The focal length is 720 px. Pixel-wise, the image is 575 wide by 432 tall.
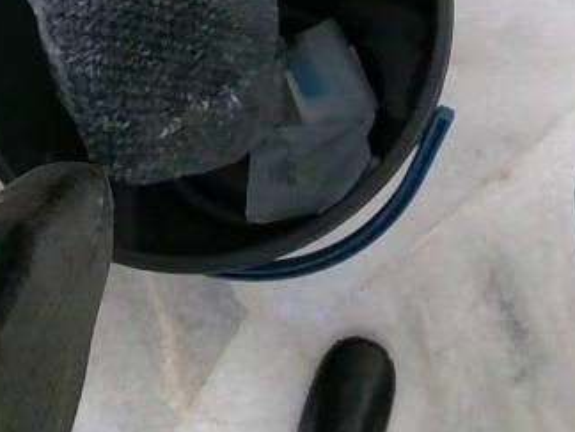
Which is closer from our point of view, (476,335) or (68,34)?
(68,34)

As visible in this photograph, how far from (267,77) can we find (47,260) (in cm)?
52.1

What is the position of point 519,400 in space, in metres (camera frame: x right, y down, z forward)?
(0.192, 0.153, 0.621)

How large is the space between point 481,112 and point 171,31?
304mm

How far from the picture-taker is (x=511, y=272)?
62.9 cm

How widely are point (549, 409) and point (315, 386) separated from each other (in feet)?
0.638

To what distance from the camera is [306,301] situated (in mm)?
646

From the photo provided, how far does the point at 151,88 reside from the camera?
49.2 centimetres

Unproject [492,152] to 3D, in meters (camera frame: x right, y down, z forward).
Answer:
(0.180, -0.056, 0.638)

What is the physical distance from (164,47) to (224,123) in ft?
0.309

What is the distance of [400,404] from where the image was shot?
0.632m

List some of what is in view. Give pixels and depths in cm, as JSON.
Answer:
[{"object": "blue-and-white scrap", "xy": [302, 105], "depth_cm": 62.6}]

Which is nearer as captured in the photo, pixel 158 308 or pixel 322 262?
pixel 322 262

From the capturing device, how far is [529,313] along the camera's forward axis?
2.050ft

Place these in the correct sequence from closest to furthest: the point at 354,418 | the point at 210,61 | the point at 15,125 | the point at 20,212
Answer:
the point at 20,212
the point at 15,125
the point at 210,61
the point at 354,418

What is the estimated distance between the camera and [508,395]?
622 mm

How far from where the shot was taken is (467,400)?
0.626 m

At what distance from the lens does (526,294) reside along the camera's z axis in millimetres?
626
